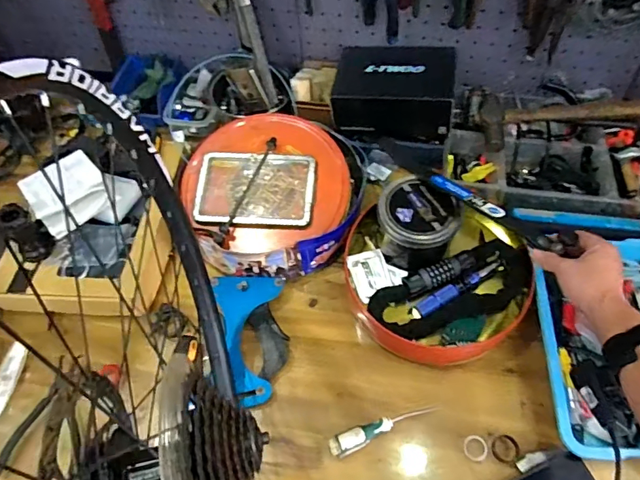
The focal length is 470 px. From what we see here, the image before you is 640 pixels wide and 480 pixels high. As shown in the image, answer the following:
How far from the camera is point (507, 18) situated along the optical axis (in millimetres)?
757

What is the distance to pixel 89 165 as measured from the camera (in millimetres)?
796

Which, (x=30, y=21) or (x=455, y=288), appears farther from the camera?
(x=30, y=21)

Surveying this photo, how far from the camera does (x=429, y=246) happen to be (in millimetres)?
685

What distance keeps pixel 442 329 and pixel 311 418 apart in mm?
224

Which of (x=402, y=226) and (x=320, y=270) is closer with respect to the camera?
(x=402, y=226)

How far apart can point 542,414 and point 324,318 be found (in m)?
0.339

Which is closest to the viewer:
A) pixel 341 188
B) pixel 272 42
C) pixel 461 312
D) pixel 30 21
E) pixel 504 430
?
pixel 504 430

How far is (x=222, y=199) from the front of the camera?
77.7 cm

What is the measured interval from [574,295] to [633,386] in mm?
137

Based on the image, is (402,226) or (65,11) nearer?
(402,226)

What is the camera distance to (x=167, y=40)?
0.952 m

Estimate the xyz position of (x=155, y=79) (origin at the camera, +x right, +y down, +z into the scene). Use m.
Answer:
(-0.327, -0.322, 0.964)

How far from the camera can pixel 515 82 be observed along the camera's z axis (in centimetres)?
84.7

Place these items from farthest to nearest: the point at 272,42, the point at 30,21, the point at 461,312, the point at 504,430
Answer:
the point at 30,21 > the point at 272,42 > the point at 461,312 > the point at 504,430

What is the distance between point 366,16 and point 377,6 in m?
0.032

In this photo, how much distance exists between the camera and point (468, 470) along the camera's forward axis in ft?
1.980

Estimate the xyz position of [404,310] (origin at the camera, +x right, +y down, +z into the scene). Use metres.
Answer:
(0.130, 0.108, 0.711)

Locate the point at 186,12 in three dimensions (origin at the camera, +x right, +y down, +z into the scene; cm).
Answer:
(-24.6, -42.5, 89.0)

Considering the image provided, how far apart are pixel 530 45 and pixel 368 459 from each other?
0.698m

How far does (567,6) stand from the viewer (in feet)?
2.312

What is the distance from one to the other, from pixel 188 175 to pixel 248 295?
229mm

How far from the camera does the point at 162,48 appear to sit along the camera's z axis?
38.48 inches
